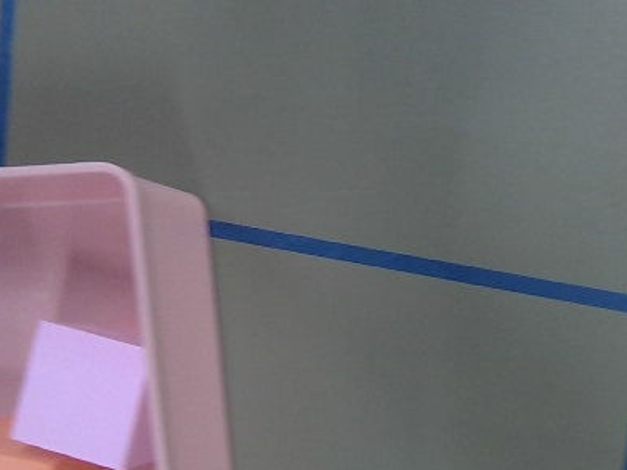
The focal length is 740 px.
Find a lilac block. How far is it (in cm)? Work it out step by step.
Pixel: (84, 392)
Edge pixels: (77, 457), (108, 339)
Span in pixels = sqrt((108 - 77)**2 + (457 - 339)**2) = 122 px
Physical span ~ 6.5 cm
Distance from the camera = focal length * physical span / span in pixels = 740 * 6.5 / 122 = 39.4 cm
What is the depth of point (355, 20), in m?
0.408
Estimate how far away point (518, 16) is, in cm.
39.7
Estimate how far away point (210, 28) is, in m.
0.419
